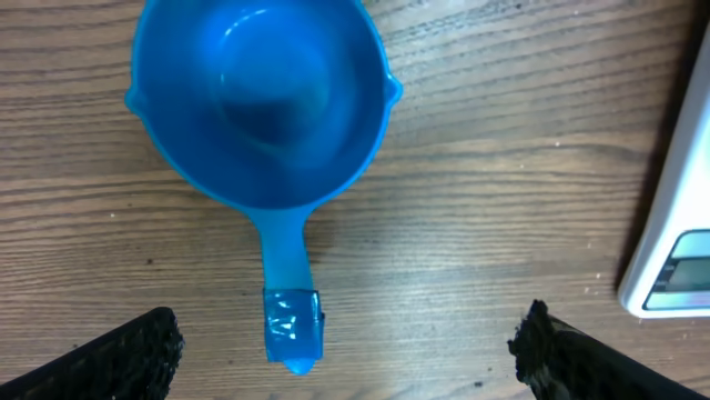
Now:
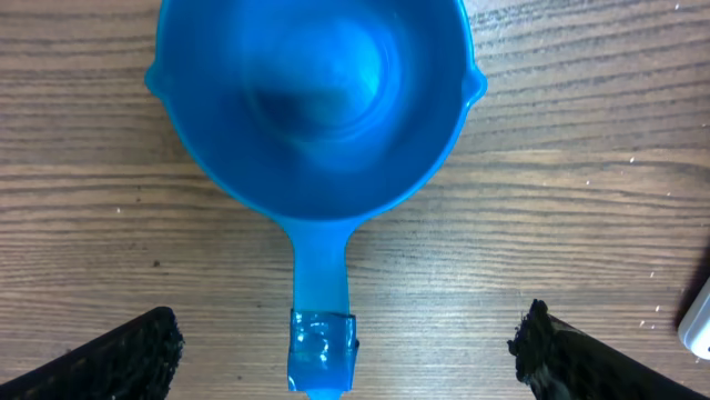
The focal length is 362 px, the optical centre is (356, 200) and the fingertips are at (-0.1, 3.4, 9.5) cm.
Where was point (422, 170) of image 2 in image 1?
[360, 161]
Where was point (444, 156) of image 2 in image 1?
[376, 149]
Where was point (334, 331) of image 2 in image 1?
[300, 306]
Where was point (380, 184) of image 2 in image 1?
[332, 177]
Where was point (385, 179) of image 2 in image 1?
[336, 172]
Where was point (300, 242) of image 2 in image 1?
[265, 229]
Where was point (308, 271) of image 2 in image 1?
[274, 254]
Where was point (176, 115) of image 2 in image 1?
[154, 128]
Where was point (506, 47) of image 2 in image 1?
[436, 53]
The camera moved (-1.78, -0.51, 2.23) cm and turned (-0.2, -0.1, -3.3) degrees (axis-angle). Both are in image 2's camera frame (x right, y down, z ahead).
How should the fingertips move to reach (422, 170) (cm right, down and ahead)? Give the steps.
Same point in image 1: (360, 161)
Lens distortion: small
Without the rotation = (360, 161) rotated by (0.2, 0.1, 3.3) degrees = (363, 160)
Shift in x = 363 - 422 = -59 px
Pixels from centre = 363 - 356 = 7 px
Depth = (focal length * move right - pixels from centre * move ahead) / shift = (362 * (-1.78) - 7 * 2.23) / (-59) = (-644.36 - 15.61) / (-59) = -659.97 / (-59) = 11.2 cm
Right of the camera = (x - centre x) * depth / focal length = (422 - 356) * 11.2 / 362 = 2.0 cm
Down from the camera = (y - centre y) * depth / focal length = (170 - 200) * 11.2 / 362 = -0.9 cm
From the fingertips = (right, down, depth) - fingertips = (2.0, -0.9, 11.2) - (-0.1, 3.4, 9.5) = (2.1, -4.3, 1.7) cm
Between the fingers? no
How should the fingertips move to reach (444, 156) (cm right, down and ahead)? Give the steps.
Same point in image 1: (376, 149)
Lens distortion: small
Without the rotation = (376, 149) rotated by (0.2, 0.1, 3.3) degrees = (380, 149)
Shift in x = 380 - 444 = -64 px
Pixels from centre = 380 - 356 = 24 px
Depth = (focal length * move right - pixels from centre * move ahead) / shift = (362 * (-1.78) - 24 * 2.23) / (-64) = (-644.36 - 53.52) / (-64) = -697.88 / (-64) = 10.9 cm
Right of the camera = (x - centre x) * depth / focal length = (444 - 356) * 10.9 / 362 = 2.6 cm
Down from the camera = (y - centre y) * depth / focal length = (156 - 200) * 10.9 / 362 = -1.3 cm
From the fingertips = (right, down, depth) - fingertips = (2.6, -1.3, 10.9) - (-0.1, 3.4, 9.5) = (2.7, -4.7, 1.4) cm
Between the fingers? no
